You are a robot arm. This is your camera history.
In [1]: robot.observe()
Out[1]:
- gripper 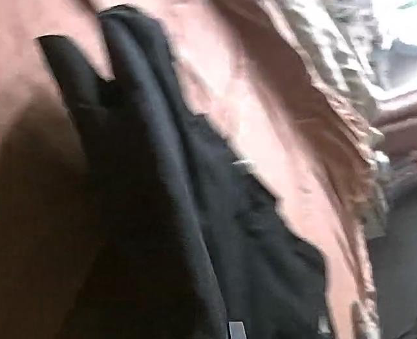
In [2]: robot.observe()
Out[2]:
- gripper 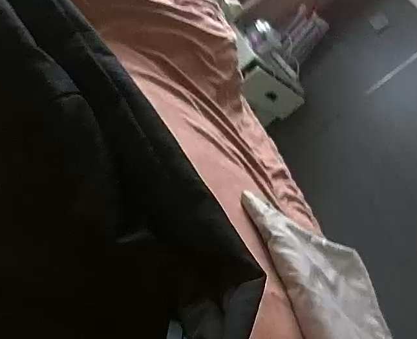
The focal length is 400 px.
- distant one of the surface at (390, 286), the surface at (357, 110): the surface at (357, 110)
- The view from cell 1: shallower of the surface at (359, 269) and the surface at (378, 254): the surface at (359, 269)
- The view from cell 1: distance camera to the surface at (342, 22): 1.67 m
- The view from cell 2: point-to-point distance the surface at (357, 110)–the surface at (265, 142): 0.93 m
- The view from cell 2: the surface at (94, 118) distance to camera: 0.13 m
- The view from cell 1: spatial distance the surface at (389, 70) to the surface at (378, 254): 1.05 m
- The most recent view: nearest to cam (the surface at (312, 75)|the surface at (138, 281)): the surface at (138, 281)
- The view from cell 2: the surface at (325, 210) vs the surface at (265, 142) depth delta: 0.73 m
